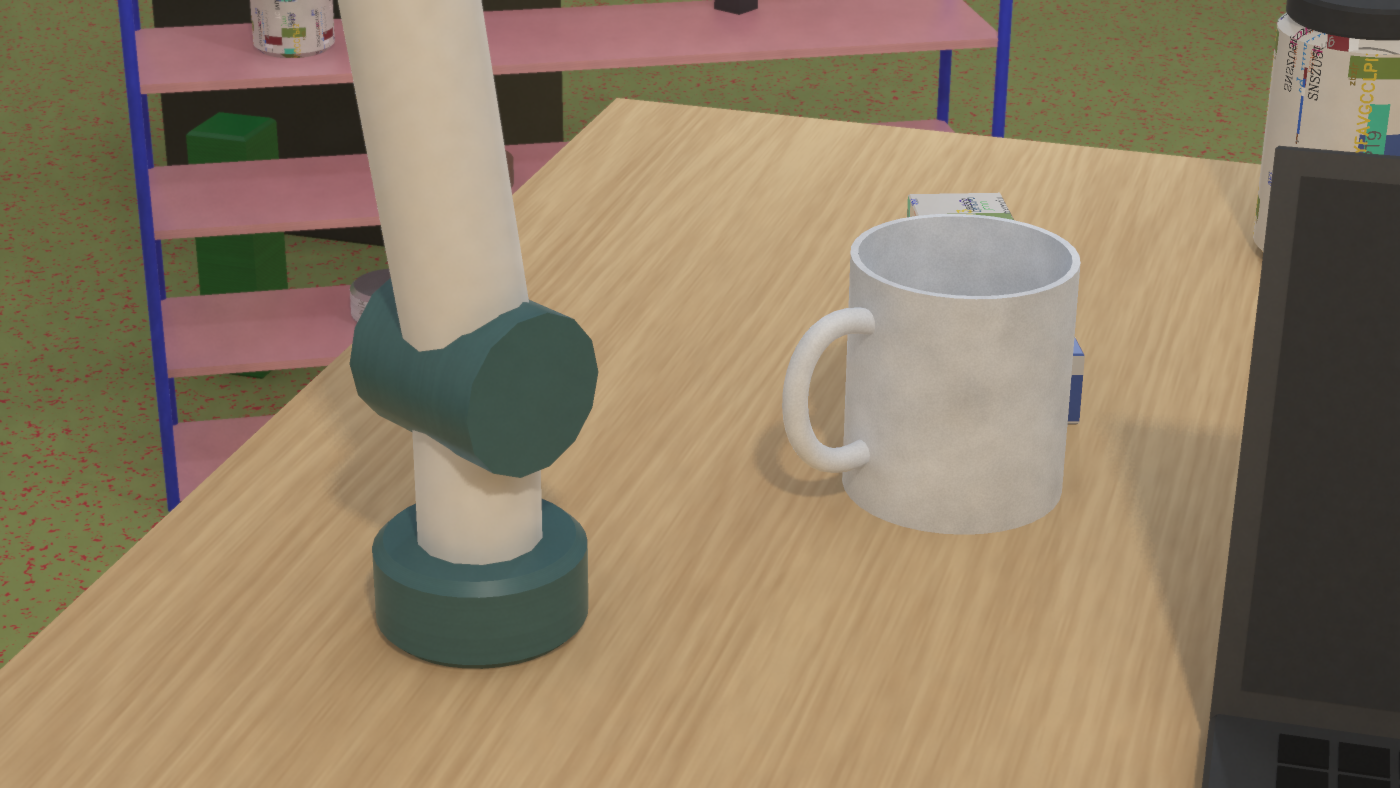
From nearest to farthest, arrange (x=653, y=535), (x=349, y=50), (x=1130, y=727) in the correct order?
(x=349, y=50), (x=1130, y=727), (x=653, y=535)

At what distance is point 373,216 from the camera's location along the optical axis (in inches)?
87.53

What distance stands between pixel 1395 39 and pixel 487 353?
536 mm

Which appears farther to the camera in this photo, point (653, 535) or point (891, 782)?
point (653, 535)

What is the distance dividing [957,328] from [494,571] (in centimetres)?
19.9

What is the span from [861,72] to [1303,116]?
8.084ft

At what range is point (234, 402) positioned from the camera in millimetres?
2525

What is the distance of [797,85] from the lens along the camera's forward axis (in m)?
3.521

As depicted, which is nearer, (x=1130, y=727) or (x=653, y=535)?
(x=1130, y=727)

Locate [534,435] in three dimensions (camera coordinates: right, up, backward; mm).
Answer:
(-56, -14, -813)

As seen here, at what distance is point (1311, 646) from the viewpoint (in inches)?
30.88

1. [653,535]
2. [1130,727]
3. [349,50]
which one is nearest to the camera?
[349,50]

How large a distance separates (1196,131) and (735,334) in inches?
93.14

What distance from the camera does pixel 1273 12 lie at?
388.8 centimetres

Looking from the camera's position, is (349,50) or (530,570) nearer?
(349,50)

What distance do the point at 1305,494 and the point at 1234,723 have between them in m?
0.079

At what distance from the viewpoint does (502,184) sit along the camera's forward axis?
30.83 inches

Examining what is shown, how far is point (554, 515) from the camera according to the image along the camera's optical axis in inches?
34.20

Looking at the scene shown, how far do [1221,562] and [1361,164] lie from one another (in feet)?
0.664

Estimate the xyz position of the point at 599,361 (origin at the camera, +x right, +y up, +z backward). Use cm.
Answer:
(-4.5, 1.5, -107.6)

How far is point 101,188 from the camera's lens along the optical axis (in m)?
3.107

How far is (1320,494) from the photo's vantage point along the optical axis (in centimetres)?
77.8

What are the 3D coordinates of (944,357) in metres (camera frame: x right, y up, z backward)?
(0.092, 0.014, -0.900)
